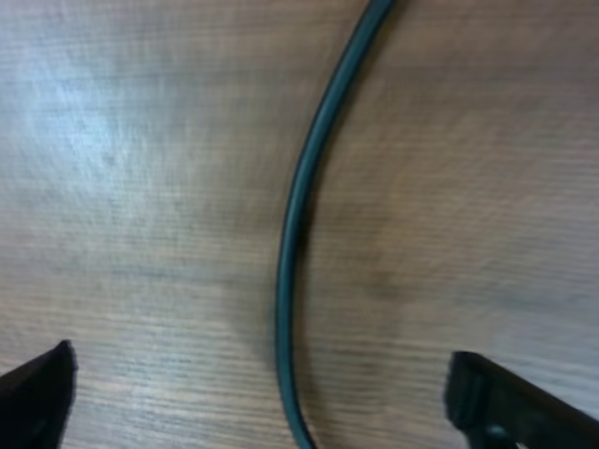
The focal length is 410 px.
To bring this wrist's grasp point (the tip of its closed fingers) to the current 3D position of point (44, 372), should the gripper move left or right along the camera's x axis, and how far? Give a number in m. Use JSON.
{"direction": "left", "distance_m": 0.044}

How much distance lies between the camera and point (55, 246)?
137mm

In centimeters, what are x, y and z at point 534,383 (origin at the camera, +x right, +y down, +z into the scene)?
(6.9, 4.7, 12.4)

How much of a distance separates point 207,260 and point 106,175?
4.4 cm

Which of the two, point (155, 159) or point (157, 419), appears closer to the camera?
point (155, 159)

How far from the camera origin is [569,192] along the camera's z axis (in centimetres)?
11.2

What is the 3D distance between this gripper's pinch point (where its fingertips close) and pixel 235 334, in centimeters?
4.2

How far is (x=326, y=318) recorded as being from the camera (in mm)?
128

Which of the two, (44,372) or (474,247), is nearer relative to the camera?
(44,372)

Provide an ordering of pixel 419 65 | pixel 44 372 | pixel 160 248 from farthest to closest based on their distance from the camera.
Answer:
pixel 160 248
pixel 419 65
pixel 44 372

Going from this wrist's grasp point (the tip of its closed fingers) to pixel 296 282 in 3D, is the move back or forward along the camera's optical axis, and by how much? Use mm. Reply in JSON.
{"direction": "forward", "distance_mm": 33}

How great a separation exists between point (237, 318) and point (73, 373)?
0.173ft

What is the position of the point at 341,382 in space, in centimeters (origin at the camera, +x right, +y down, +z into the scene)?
(1.3, 5.1, 13.2)

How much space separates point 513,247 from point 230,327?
8.9 cm

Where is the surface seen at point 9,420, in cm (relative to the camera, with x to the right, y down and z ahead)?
(-5.2, 3.5, 6.8)

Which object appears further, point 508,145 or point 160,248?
point 160,248

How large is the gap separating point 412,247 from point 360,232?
0.051ft

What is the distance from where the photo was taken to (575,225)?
0.113 metres

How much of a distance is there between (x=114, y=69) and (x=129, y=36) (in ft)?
0.036

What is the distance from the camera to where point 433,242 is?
11.9 centimetres

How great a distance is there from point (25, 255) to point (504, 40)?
16.6 cm

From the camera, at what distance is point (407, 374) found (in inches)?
5.07

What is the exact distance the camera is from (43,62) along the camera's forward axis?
0.124 meters

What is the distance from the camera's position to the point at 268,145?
4.71 inches

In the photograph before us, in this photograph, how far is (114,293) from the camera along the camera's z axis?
0.138 meters

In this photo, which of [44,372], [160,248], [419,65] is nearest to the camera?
[44,372]

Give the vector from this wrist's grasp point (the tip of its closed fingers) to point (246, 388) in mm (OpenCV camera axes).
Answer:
(-10, 22, 43)
